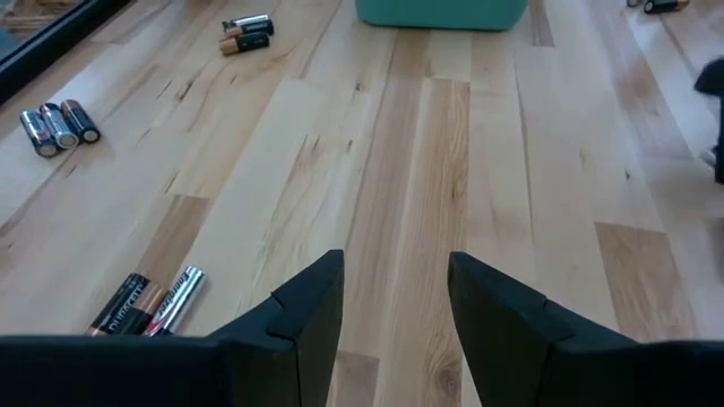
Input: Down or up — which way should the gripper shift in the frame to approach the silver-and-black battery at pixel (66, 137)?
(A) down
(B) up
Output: (B)
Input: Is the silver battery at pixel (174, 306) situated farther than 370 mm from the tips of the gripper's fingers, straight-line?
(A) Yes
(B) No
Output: (B)
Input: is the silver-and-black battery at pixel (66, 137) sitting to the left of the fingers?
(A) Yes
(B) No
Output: (A)
